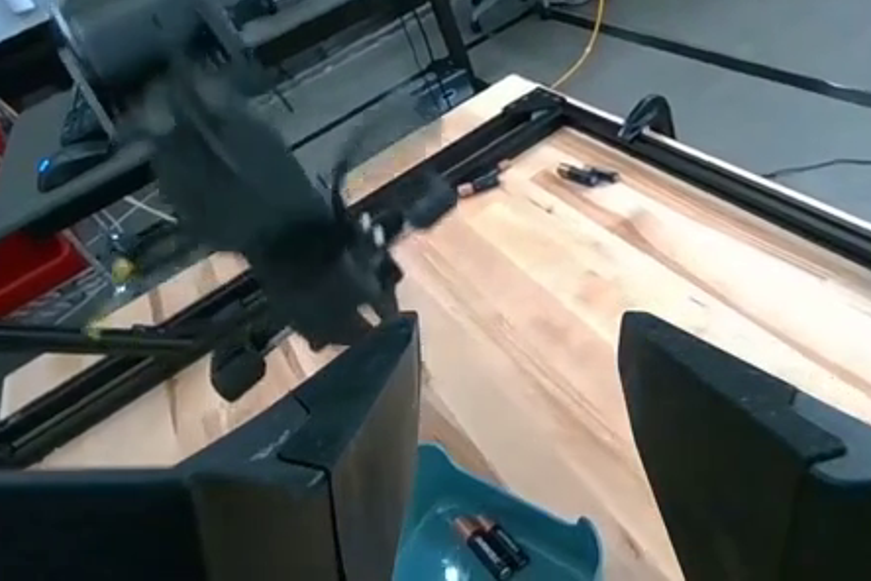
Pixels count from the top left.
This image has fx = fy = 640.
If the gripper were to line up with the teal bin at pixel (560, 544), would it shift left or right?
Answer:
right
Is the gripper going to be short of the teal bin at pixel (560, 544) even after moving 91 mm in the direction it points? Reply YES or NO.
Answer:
YES
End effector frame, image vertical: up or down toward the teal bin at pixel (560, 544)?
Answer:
down
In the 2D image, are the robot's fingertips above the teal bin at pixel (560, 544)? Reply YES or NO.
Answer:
YES
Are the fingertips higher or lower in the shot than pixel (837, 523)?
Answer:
higher
